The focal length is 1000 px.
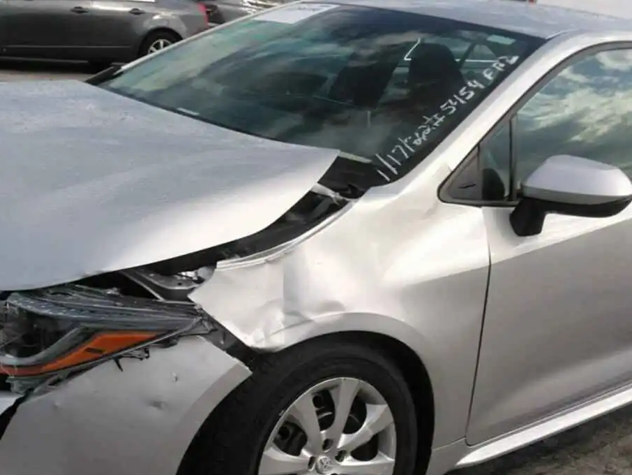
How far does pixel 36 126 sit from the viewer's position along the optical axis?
3017mm

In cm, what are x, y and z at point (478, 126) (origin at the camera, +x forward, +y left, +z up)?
(303, -48, 33)

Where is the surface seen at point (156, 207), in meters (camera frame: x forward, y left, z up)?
(2.40, 0.38, 0.07)

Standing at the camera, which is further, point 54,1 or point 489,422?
point 54,1

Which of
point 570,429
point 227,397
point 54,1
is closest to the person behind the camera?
point 227,397

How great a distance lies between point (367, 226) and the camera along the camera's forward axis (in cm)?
268

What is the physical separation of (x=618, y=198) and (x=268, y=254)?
1.08 metres

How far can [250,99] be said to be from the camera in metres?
3.45

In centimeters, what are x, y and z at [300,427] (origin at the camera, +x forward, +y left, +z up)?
(257, 4, -49)

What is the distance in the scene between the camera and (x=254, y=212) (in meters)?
2.47

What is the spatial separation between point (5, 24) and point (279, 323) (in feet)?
37.3

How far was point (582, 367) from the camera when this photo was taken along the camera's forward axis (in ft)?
11.2

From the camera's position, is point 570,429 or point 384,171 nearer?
point 384,171

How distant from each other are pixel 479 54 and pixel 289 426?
4.83 ft

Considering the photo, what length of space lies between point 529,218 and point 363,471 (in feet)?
2.96

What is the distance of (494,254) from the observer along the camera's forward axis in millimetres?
2952

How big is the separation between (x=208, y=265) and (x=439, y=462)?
3.53 feet

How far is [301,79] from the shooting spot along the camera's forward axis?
11.5 feet

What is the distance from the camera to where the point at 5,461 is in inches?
87.4

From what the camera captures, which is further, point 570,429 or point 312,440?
point 570,429

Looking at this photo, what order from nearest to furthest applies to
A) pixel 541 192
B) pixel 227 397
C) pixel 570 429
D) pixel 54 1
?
pixel 227 397
pixel 541 192
pixel 570 429
pixel 54 1

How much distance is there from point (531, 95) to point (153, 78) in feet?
4.85

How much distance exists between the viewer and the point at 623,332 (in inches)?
140
